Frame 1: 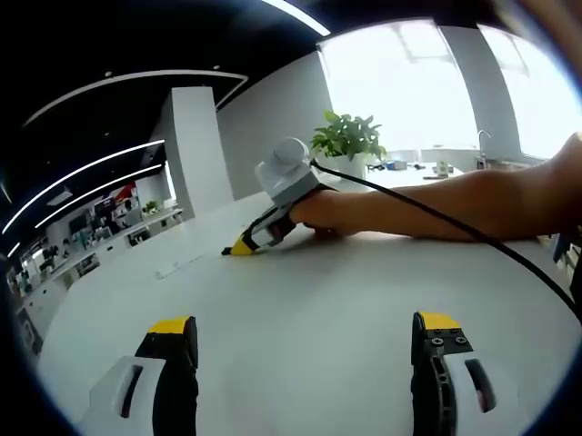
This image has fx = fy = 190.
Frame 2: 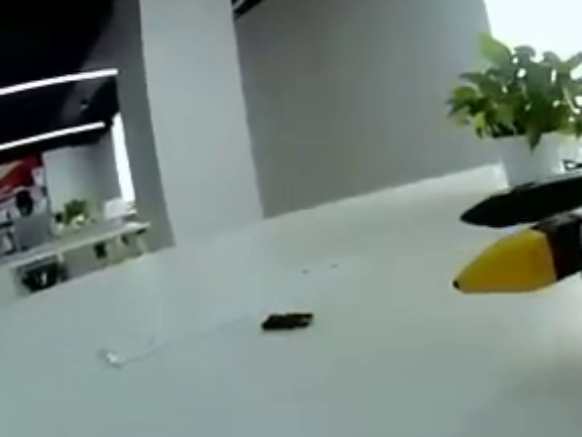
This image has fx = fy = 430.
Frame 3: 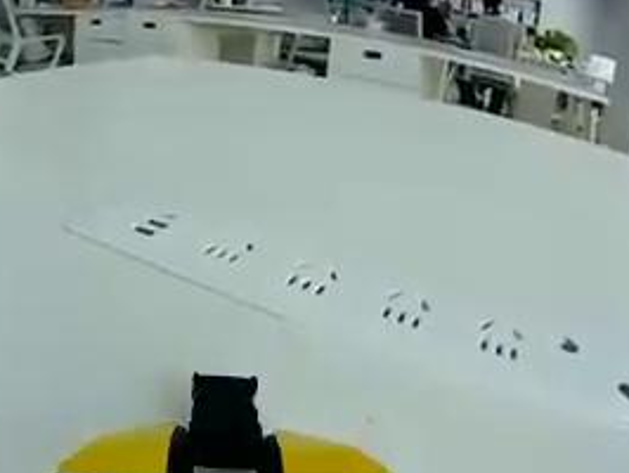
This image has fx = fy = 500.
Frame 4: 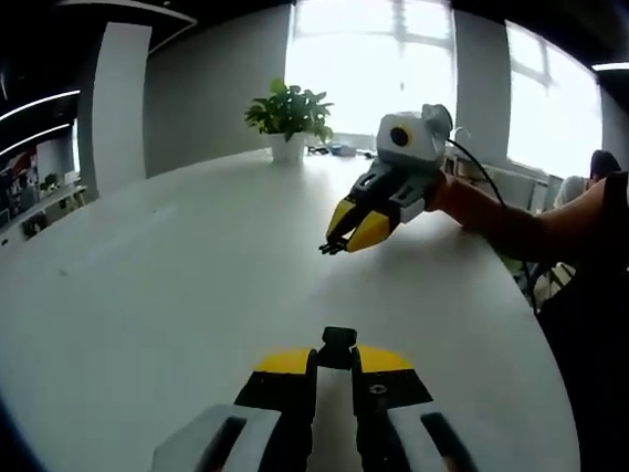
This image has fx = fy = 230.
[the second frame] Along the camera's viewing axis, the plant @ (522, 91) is 78 cm out.
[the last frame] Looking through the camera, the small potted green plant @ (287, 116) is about 81 cm away.
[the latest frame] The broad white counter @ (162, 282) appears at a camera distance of 21 cm.
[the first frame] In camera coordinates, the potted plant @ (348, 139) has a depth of 79 cm.
